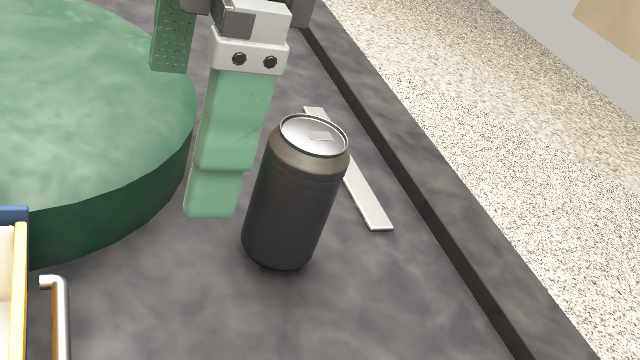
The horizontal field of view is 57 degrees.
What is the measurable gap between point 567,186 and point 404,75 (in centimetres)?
98.0

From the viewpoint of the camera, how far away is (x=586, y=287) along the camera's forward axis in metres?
2.063

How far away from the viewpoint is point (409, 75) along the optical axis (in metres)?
3.076

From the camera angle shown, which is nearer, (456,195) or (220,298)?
(220,298)

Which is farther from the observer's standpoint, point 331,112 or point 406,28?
point 406,28

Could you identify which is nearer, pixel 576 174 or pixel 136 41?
pixel 136 41

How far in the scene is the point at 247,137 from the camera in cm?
22.0

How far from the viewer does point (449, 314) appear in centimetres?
61.5

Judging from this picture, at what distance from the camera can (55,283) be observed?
436mm

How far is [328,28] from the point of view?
107.6cm

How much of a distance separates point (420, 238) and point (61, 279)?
410 mm

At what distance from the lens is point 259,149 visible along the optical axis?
752 millimetres

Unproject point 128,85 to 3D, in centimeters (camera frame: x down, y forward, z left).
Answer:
(-10.0, 62.2, 20.3)

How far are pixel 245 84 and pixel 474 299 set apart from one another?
0.510 m

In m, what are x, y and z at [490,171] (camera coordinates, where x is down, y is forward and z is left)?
(-0.036, 2.518, -0.731)

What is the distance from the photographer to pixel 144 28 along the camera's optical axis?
920 mm

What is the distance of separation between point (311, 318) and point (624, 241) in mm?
2215

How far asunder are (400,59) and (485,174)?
1000 mm

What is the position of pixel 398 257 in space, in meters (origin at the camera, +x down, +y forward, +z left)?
(0.088, 0.664, -0.089)

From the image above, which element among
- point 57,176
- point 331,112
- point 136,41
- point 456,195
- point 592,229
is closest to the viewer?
point 57,176

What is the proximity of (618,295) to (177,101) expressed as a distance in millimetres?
1954

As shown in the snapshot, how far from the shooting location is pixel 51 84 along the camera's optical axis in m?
0.583

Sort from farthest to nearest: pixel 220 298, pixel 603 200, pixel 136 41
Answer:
pixel 603 200
pixel 136 41
pixel 220 298
